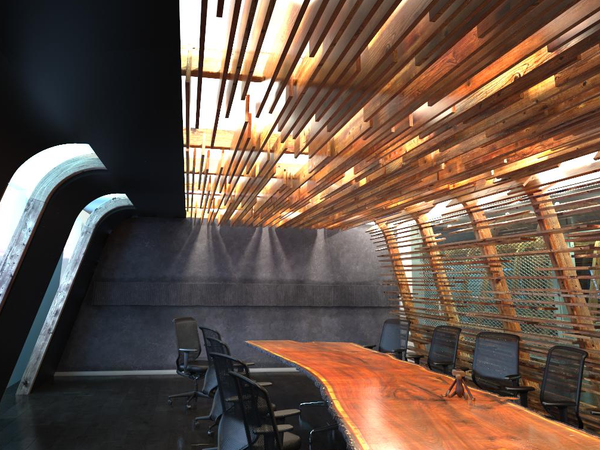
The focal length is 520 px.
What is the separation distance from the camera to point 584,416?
5.79 metres

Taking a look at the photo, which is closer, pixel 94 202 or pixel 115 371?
pixel 115 371

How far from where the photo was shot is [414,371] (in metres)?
6.40

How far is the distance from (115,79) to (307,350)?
5776 millimetres

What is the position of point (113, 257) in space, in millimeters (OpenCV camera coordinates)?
(-3789, 646, 10856)

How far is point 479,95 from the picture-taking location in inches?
125

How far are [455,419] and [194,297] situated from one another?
301 inches

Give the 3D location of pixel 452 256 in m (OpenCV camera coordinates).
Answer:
(2.91, 0.59, 10.18)

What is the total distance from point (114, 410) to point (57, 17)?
21.9ft

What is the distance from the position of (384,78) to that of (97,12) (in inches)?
60.8

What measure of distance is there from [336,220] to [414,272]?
9.44 ft

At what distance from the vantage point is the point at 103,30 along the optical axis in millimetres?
2579

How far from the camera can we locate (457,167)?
541cm

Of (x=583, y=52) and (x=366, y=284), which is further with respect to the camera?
(x=366, y=284)

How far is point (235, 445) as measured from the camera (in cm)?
440

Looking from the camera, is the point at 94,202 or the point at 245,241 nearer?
the point at 245,241

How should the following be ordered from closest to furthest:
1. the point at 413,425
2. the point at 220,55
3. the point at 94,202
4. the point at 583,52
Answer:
the point at 583,52
the point at 220,55
the point at 413,425
the point at 94,202

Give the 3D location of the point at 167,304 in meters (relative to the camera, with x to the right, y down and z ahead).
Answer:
(-2.69, 1.59, 10.97)

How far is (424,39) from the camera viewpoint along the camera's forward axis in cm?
236

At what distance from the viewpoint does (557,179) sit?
508 cm

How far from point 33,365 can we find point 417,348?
6.58 metres

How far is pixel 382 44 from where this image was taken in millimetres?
2543

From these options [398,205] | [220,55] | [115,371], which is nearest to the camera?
[220,55]
